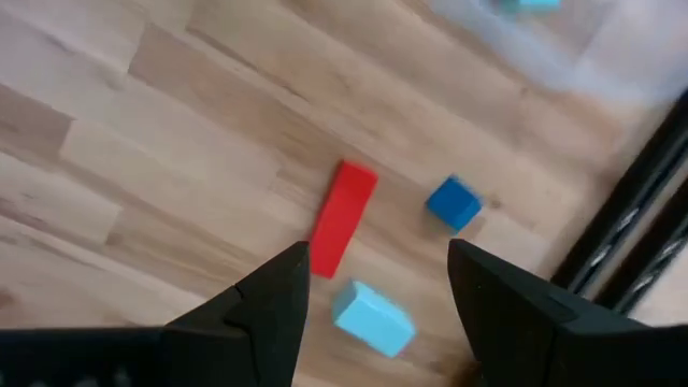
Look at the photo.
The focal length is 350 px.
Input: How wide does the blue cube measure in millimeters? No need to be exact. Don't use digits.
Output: Thirty-eight millimetres.
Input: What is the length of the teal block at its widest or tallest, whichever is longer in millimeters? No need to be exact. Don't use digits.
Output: Sixty-eight millimetres.
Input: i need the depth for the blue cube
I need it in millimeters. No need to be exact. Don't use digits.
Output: Two hundred seventy-three millimetres.
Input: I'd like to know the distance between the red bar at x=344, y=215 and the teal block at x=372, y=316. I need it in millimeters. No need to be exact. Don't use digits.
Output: Eighty-one millimetres.
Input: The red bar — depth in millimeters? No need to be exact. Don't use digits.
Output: Two hundred sixty-two millimetres.
